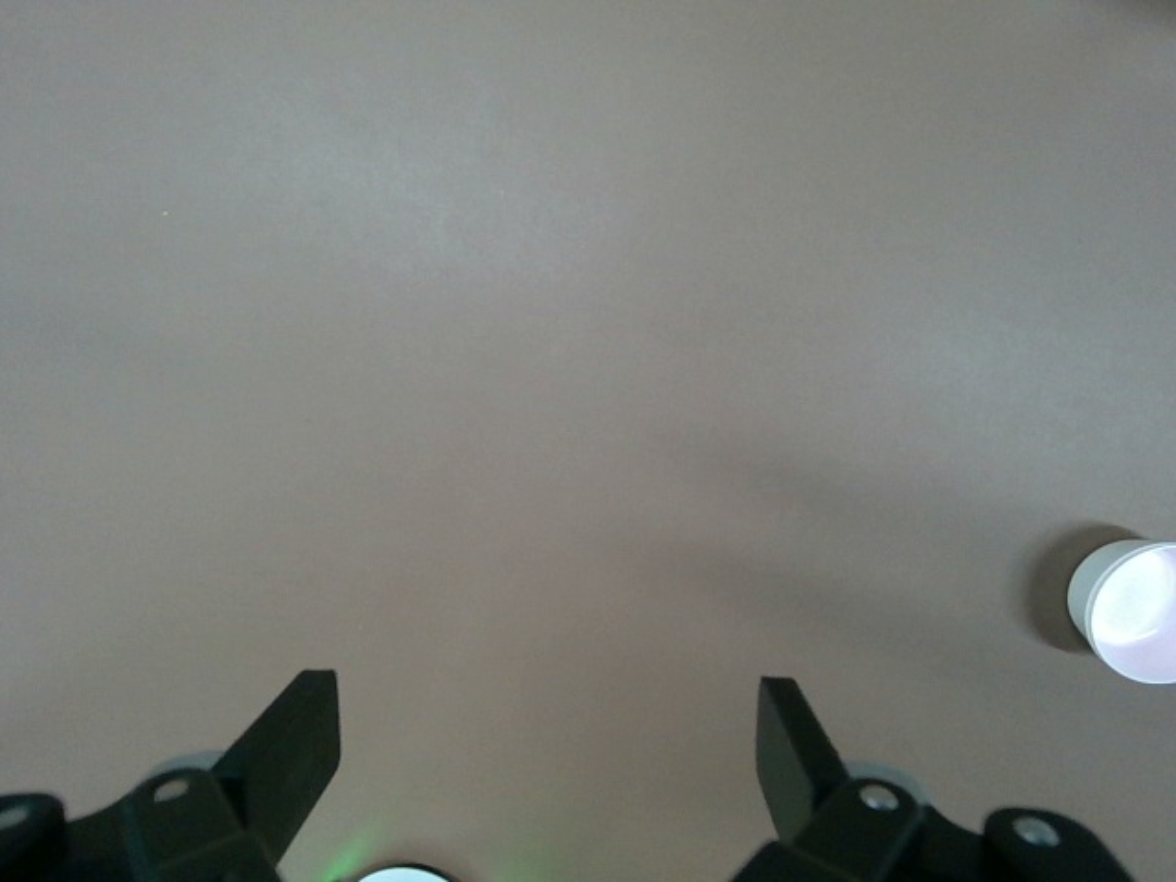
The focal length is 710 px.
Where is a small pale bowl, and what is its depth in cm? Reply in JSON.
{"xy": [1125, 612], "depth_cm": 60.2}
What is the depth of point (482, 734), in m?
0.66
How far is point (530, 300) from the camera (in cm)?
59.7
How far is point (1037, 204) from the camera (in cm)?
56.7
